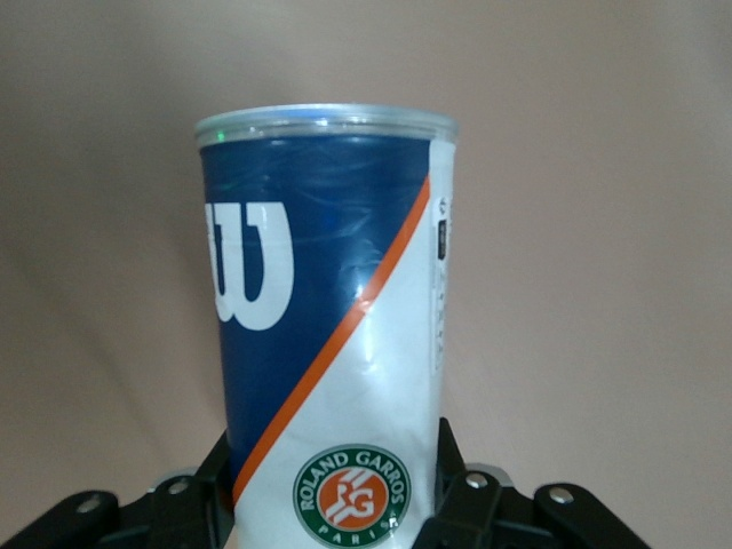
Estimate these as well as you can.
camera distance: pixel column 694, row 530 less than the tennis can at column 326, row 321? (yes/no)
No
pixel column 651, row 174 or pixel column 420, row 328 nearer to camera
Pixel column 420, row 328
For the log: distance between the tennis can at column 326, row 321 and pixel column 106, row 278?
243 mm
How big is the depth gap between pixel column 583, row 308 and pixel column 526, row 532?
208 mm
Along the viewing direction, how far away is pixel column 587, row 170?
305 mm
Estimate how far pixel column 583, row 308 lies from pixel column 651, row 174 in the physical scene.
105 mm
